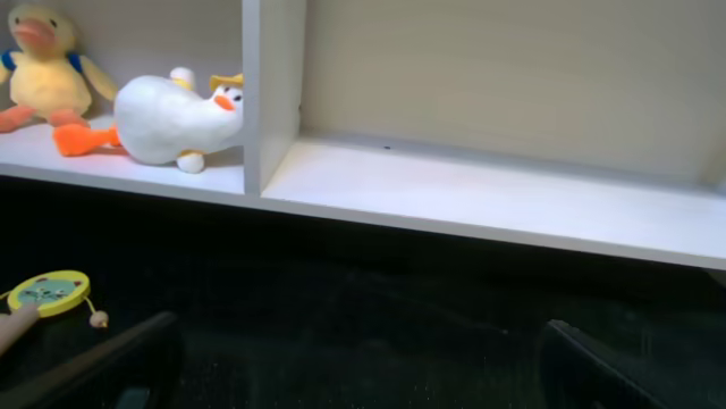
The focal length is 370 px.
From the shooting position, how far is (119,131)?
0.316 m

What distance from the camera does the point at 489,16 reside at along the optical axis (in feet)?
1.371

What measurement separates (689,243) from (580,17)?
0.265 metres

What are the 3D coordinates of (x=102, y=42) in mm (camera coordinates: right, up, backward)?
(-285, 182, -406)

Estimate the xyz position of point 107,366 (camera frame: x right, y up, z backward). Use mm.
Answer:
(-49, -30, -71)

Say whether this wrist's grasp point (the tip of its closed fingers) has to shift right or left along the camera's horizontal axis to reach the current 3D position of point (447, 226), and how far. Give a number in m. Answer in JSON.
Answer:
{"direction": "right", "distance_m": 0.072}

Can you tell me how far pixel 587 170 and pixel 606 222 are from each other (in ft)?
0.508

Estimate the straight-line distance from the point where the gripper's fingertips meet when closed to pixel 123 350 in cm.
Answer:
5.4

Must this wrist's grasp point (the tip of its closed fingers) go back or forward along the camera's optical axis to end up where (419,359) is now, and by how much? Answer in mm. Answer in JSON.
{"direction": "forward", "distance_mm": 194}

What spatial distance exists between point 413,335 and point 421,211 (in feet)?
0.343

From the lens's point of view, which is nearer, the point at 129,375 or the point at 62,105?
the point at 129,375

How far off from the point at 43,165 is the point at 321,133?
0.278m

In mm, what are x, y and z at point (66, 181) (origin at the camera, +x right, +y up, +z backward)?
(-244, 22, -305)

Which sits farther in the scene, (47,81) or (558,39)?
(558,39)

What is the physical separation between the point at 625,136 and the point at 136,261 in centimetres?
58.8

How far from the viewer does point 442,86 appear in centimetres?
45.6

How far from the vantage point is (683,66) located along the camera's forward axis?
437mm

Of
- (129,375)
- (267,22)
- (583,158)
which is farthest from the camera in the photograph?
(583,158)

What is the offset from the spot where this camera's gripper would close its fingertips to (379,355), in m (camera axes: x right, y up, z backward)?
(0.014, -0.081, -0.193)

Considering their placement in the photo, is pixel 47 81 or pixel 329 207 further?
pixel 47 81

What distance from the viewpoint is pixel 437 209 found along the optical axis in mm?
328

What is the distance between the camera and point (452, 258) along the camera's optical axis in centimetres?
41.8

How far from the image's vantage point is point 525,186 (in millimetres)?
405

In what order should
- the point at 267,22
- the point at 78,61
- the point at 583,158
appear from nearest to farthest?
1. the point at 267,22
2. the point at 78,61
3. the point at 583,158

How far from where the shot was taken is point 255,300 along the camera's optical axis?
0.326m

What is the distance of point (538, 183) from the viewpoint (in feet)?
1.376

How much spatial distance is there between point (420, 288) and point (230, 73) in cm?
30.8
